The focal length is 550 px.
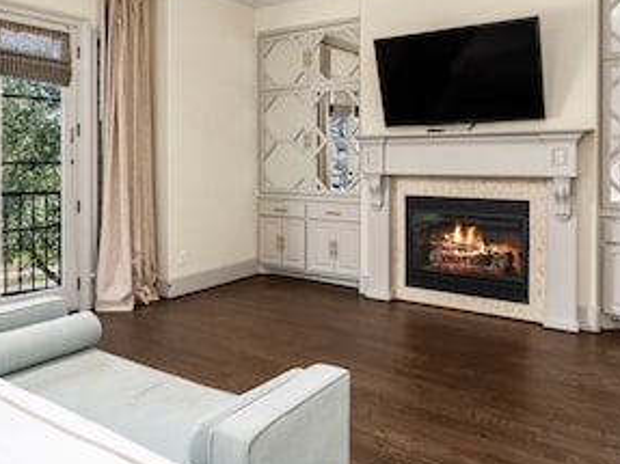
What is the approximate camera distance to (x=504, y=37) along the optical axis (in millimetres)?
4085

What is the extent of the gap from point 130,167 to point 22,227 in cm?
96

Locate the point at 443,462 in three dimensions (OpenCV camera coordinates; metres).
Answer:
(0.56, 0.94, 2.43)

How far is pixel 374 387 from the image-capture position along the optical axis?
3.19m

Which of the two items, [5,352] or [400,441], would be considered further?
[400,441]

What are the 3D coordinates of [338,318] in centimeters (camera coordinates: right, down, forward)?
(23, 66, 452)

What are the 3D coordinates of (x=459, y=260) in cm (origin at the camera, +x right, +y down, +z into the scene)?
(130, 21, 479)

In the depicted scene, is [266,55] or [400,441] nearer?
[400,441]

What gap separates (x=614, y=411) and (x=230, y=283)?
3.69 metres

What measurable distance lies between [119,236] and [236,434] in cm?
371

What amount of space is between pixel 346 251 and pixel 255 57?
2.33 m

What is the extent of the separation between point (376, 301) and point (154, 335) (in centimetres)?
198

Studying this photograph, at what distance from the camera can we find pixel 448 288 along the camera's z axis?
15.8 feet

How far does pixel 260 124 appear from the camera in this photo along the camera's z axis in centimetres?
593

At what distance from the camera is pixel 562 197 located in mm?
4106

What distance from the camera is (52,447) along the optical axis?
47.1 inches

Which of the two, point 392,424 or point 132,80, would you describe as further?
point 132,80

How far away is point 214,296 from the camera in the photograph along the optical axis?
17.0 feet

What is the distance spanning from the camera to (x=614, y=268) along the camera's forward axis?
4.11m

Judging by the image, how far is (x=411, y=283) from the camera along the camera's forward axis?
5.03 metres

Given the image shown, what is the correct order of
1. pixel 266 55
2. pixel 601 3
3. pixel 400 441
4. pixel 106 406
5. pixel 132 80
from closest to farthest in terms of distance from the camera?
pixel 106 406 → pixel 400 441 → pixel 601 3 → pixel 132 80 → pixel 266 55

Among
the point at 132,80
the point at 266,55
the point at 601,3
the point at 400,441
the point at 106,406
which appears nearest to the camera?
the point at 106,406

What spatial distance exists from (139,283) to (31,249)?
0.93 metres
